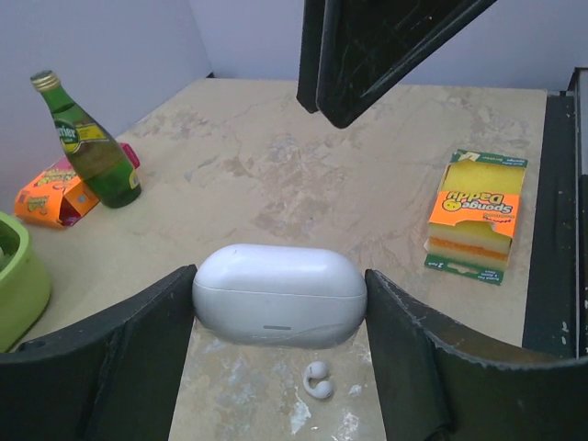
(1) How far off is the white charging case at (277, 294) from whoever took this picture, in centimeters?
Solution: approx. 12.7 centimeters
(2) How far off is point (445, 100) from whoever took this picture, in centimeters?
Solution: approx. 56.3 centimeters
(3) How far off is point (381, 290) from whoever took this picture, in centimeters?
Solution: approx. 12.2 centimeters
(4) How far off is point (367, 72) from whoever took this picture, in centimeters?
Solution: approx. 10.7 centimeters
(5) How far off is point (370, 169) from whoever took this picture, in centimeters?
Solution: approx. 47.1 centimeters
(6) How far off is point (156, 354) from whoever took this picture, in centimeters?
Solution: approx. 10.4 centimeters
